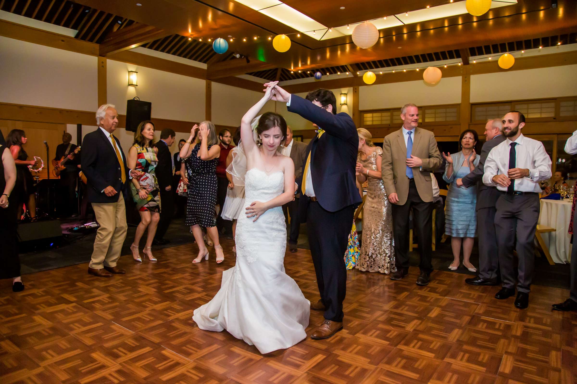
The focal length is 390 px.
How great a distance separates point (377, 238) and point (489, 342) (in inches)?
67.9

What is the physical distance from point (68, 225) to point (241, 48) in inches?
190

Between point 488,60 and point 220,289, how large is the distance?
10.1 meters

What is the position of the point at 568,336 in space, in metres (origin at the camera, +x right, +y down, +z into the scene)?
(1.84, 0.95, 2.55)

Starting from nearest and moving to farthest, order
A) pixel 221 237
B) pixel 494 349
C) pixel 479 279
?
pixel 494 349
pixel 479 279
pixel 221 237

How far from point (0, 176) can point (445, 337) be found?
11.8 ft

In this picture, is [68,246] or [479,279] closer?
[479,279]

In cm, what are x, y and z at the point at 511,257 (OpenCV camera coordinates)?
(190, 56, 330)

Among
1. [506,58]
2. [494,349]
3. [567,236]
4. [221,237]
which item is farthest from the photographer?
[506,58]

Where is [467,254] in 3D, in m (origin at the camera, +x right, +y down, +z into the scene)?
(1.95, 0.68, 4.23)

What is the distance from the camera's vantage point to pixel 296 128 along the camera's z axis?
45.5 ft

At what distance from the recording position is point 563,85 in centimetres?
917

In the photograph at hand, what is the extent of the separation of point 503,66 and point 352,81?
5416 mm

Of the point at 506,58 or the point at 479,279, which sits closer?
the point at 479,279

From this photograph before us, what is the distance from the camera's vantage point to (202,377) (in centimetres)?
201

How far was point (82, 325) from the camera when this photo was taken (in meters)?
2.68

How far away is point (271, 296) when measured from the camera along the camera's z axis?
2398mm

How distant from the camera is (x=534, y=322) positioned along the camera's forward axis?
9.17ft

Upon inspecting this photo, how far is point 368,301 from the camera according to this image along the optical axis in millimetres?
3232

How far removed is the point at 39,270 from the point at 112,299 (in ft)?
4.81

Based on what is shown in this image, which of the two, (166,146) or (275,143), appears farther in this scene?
(166,146)

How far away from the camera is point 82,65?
8.64m

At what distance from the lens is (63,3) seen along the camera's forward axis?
7.88 metres
